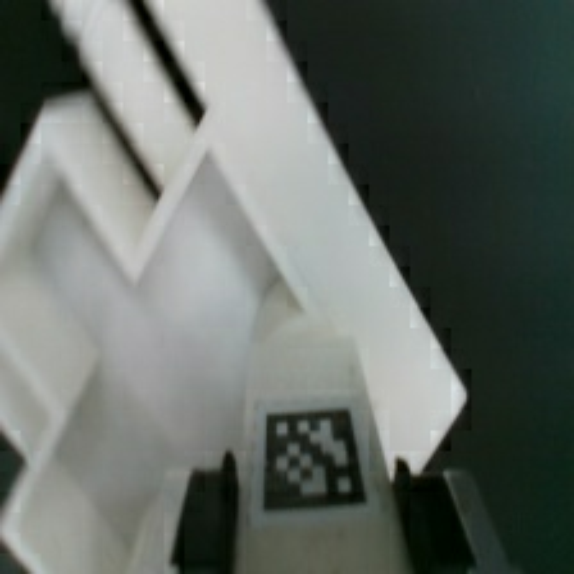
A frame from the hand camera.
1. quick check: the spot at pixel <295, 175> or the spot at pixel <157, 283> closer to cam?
The spot at pixel <295, 175>.
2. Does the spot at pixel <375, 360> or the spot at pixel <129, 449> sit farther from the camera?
The spot at pixel <129, 449>.
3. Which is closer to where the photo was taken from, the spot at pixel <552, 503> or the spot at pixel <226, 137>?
The spot at pixel <226, 137>.
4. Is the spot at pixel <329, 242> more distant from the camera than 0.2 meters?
No.
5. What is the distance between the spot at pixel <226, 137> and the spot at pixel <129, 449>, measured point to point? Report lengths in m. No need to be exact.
Approx. 0.09 meters.
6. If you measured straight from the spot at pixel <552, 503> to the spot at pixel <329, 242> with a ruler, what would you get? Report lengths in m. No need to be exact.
Approx. 0.13 meters.
